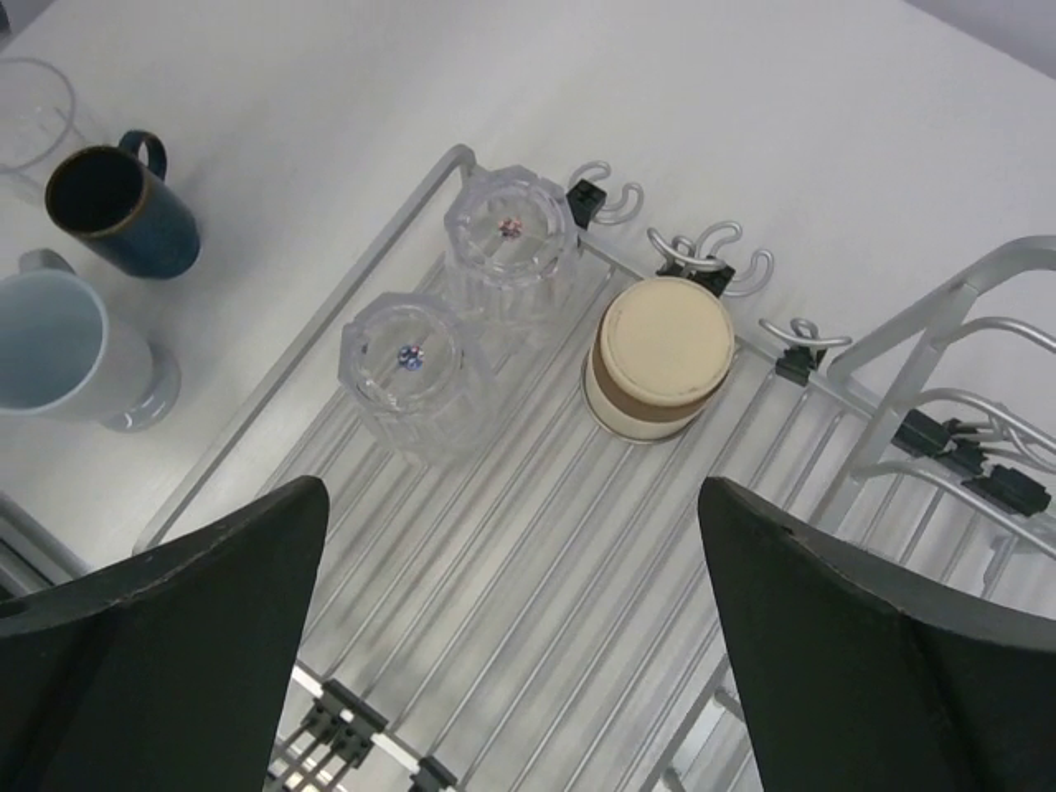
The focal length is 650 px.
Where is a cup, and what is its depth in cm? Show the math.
Position in the image: (416, 372)
Edge pixels: (362, 411), (477, 343)
Apparent size = √((477 - 362)² + (411 - 343)²) = 134 px
Actual size ≈ 6.4 cm
Distance from the camera = focal length × actual size / apparent size = 650 × 6.4 / 134 = 31.0 cm
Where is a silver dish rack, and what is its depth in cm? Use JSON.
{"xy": [512, 631], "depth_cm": 39.8}
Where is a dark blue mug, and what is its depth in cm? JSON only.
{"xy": [108, 198], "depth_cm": 42.3}
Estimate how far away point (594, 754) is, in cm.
38.3
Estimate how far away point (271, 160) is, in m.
0.487
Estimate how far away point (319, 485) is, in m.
0.144
